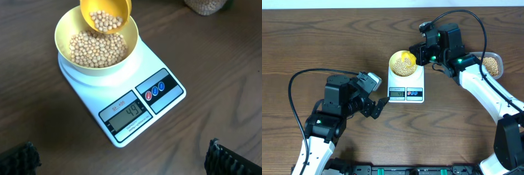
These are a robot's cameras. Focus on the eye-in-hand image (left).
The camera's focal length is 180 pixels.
### I need to point straight at the pale-yellow bowl at (97, 46). How much left/right, how much up/down? Use millimetres. Reply in plain English.
42 mm to the left and 9 mm up should do it.

### Can you tell me how I should move the hand, sideways, vertically and forward or back, to get to the bright yellow scoop at (106, 9)? Use millimetres. Reply in plain English.
Looks like 25 mm to the left, 62 mm up and 220 mm forward.

### how far do I still have to push forward to be even with the pale-yellow bowl at (97, 46)
Use millimetres. Reply in plain English.
About 219 mm, forward only.

